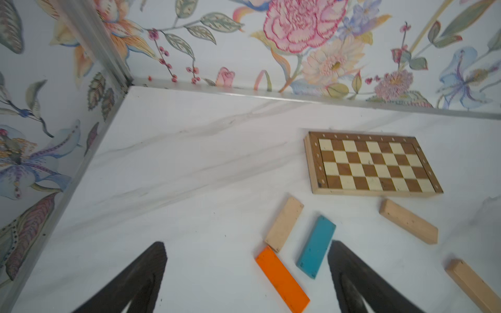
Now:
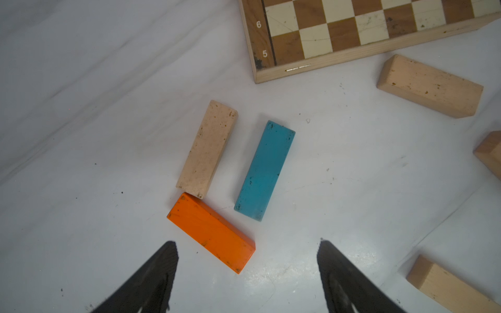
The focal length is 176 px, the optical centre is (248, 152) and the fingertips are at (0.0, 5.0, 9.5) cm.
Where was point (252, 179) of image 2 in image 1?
[310, 247]
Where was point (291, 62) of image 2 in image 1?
[336, 188]
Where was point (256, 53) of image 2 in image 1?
[318, 179]
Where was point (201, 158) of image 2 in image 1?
[281, 226]
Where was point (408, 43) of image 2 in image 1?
[393, 195]
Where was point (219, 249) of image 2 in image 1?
[285, 293]
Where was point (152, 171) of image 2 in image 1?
[247, 227]
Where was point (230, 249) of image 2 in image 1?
[292, 295]
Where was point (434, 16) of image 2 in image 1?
[403, 186]
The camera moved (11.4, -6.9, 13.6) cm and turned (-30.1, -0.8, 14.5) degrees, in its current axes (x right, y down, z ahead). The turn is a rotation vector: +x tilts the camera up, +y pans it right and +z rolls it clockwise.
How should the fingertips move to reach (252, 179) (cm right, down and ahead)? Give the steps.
Same point in image 1: (310, 247)
Lens distortion: small
Without the rotation = (310, 247) rotated by (30.1, 0.8, -14.5) degrees = (315, 131)
Shift in x = 315 - 252 = 63 px
Pixels from centre = 315 - 248 = 67 px
Depth = (focal length × move right - pixels from centre × move ahead) / shift = (176 × 11.4 - 67 × 13.6) / 63 = (2006.4 - 911.2) / 63 = 1095.2 / 63 = 17.4 cm
Right of the camera ≈ 0.4 cm
Down from the camera ≈ 2.5 cm
Offset = (right, down, depth) - fingertips = (0.4, 2.5, 17.4) - (0.0, 5.0, 9.5) = (0.4, -2.5, 7.9) cm
Would the fingertips close on that exact spot? no
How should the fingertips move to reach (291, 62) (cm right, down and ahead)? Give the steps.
Same point in image 1: (336, 188)
Lens distortion: small
Without the rotation = (336, 188) rotated by (30.1, 0.8, -14.5) degrees = (340, 68)
Shift in x = 340 - 291 = 49 px
Pixels from centre = 340 - 248 = 92 px
Depth = (focal length × move right - pixels from centre × move ahead) / shift = (176 × 11.4 - 92 × 13.6) / 49 = (2006.4 - 1251.2) / 49 = 755.2 / 49 = 15.4 cm
Right of the camera ≈ 3.8 cm
Down from the camera ≈ -7.5 cm
Offset = (right, down, depth) - fingertips = (3.8, -7.5, 15.4) - (0.0, 5.0, 9.5) = (3.8, -12.5, 5.9) cm
Would the fingertips close on that exact spot? no
